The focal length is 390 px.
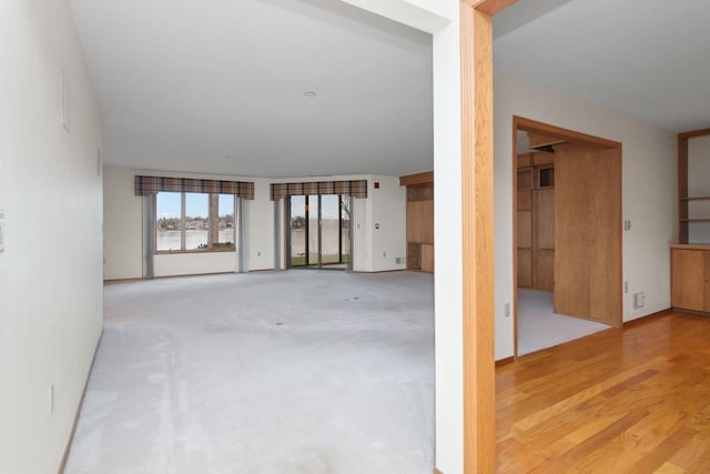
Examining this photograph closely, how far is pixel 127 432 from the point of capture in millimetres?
2012

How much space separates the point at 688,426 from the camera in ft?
6.67

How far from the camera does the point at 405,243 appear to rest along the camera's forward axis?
9.27 meters

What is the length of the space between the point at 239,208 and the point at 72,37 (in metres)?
6.71

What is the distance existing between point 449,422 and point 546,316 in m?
3.38

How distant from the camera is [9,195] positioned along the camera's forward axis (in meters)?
1.10

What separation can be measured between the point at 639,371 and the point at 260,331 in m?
3.20

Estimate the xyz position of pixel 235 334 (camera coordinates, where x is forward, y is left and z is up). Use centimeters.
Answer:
(377, 116, -95)

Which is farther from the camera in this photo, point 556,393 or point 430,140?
point 430,140

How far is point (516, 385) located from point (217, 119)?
3.78 meters

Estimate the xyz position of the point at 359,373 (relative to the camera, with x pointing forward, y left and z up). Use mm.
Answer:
(2791, -36, -981)

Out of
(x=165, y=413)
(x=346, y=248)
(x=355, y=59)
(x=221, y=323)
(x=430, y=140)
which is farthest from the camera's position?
(x=346, y=248)

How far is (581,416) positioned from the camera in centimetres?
215

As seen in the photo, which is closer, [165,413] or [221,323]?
[165,413]

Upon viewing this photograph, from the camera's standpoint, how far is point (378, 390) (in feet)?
8.25

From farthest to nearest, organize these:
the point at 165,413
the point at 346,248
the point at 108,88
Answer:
the point at 346,248, the point at 108,88, the point at 165,413

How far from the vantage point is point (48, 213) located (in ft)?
5.12

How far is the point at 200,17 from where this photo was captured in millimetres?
2186

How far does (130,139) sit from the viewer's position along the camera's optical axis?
516 centimetres

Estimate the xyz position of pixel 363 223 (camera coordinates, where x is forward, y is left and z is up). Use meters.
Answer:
(8.80, -0.19, 0.30)

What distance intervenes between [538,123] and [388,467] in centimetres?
284

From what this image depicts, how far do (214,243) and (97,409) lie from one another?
6.60 metres
